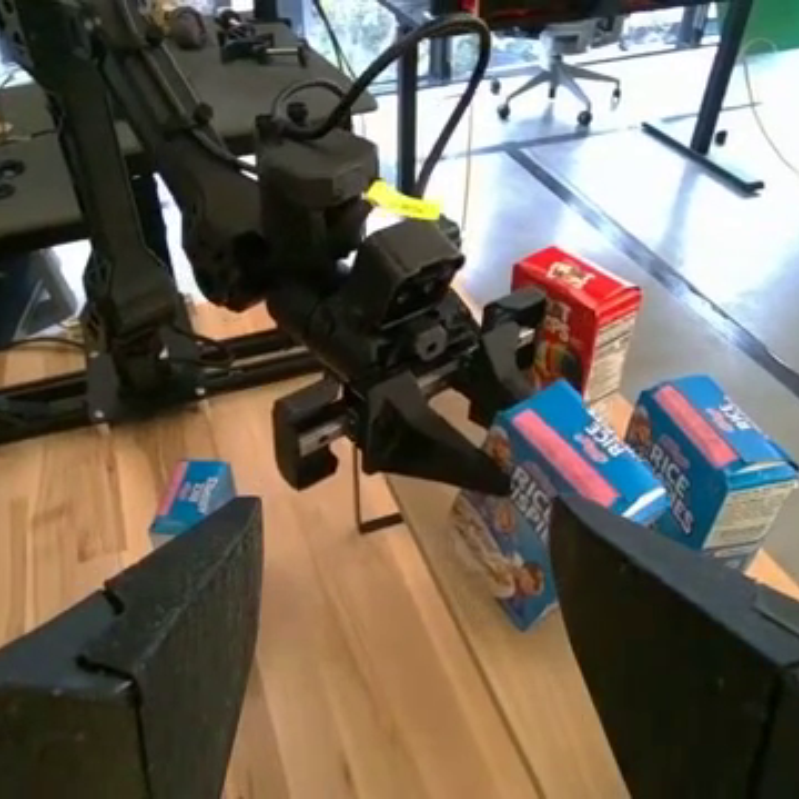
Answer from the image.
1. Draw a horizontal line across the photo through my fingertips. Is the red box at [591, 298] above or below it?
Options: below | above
above
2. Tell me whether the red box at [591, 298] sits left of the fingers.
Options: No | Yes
No
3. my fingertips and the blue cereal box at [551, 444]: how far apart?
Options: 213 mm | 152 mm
213 mm
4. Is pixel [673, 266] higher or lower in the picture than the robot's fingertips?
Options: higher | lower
higher
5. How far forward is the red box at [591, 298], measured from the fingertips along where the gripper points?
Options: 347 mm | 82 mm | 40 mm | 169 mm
347 mm
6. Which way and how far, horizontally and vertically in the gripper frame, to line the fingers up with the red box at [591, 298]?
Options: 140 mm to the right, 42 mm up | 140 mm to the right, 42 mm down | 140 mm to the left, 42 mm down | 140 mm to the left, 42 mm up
140 mm to the right, 42 mm down
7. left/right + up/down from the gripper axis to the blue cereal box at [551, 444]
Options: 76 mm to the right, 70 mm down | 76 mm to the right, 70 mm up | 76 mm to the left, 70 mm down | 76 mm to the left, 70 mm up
76 mm to the right, 70 mm down
